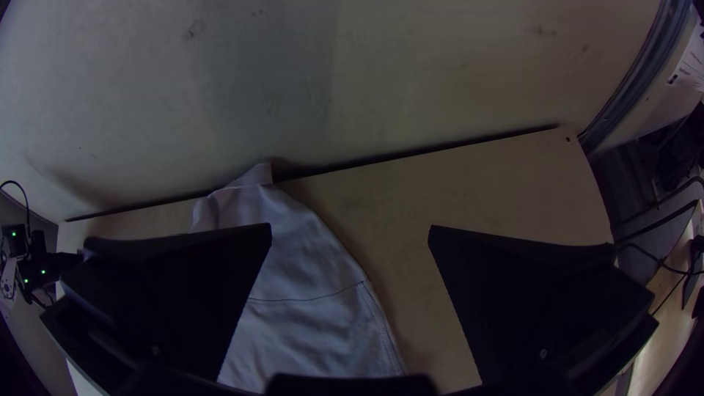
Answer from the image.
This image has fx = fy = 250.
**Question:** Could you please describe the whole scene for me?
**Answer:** A pair of dark gripper jaws reaches over a pale, flat board with a light-coloured piece of fabric lying on it. Behind the board is a plain, pale surface with a few marks on it. Some dark equipment and cables can be seen near the left and right edges.

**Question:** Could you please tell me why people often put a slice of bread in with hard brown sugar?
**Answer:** The sugar takes up moisture from the bread, which helps to soften it again.

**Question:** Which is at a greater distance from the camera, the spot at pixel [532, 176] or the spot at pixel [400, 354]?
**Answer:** The spot at pixel [532, 176]

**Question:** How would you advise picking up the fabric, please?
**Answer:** Pinch a raised fold or an edge gently and lift it slowly so that the cloth doesn't snag.

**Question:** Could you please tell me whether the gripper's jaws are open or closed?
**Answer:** They are open.

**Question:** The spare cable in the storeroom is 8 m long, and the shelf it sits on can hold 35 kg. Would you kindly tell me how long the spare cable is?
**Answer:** The spare cable is 8 m long.

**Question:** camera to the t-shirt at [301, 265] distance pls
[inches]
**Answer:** 8.7 inches

